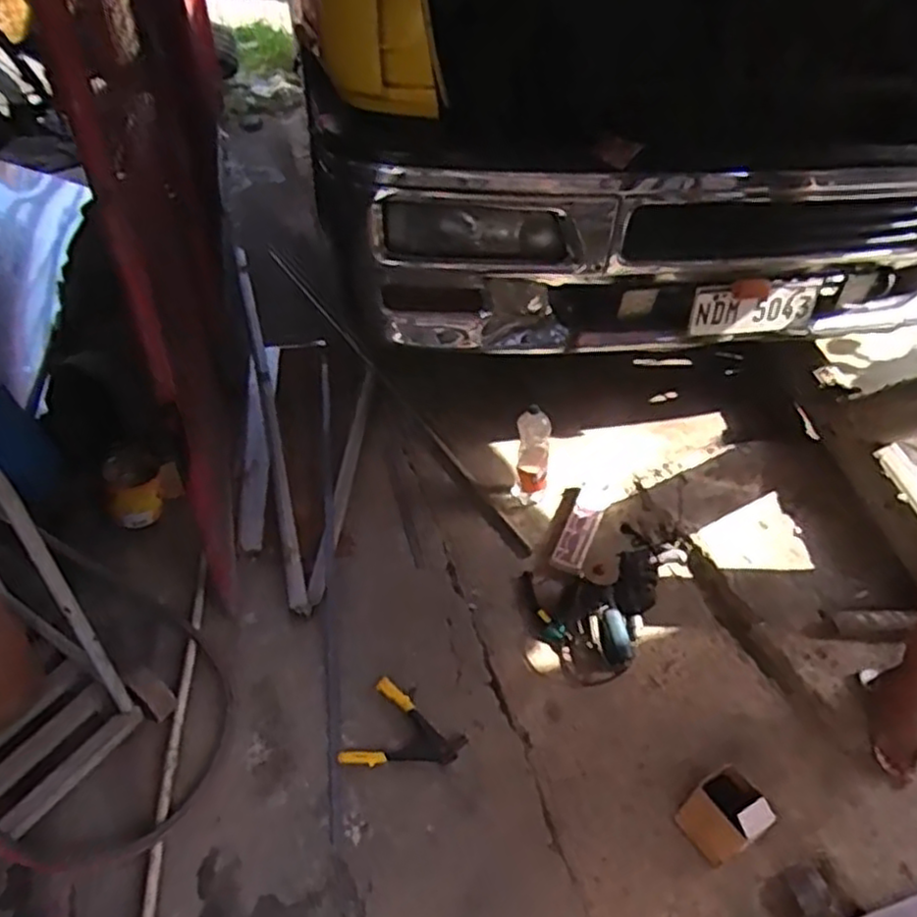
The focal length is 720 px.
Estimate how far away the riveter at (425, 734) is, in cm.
152.4
